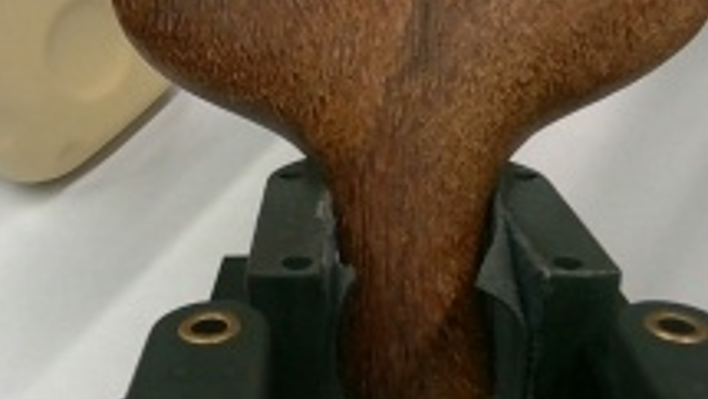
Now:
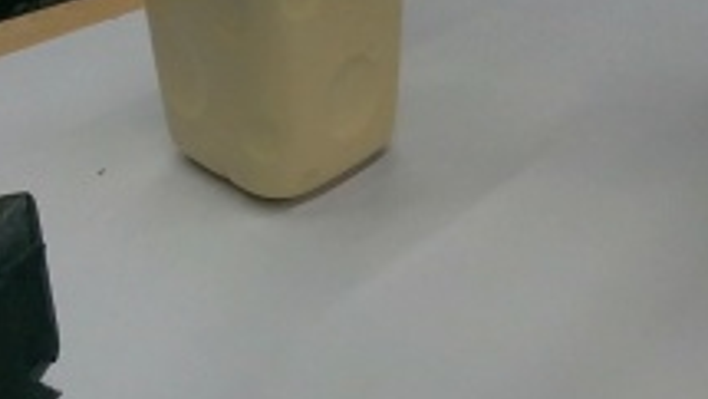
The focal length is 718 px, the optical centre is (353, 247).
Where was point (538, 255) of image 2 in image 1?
hidden
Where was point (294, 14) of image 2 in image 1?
out of view
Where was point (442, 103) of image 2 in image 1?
hidden
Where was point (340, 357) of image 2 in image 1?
[103, 376]
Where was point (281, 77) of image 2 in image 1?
out of view
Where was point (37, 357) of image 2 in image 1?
on the gripper
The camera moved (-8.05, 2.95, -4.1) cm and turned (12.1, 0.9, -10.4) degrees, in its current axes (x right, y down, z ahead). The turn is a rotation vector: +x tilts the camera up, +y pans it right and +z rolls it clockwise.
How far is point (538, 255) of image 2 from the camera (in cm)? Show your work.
In image 1: hidden, so can't triangulate
Depth ≈ 27.6 cm
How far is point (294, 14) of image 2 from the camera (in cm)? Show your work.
In image 1: out of view, so can't triangulate
Depth ≈ 24.3 cm
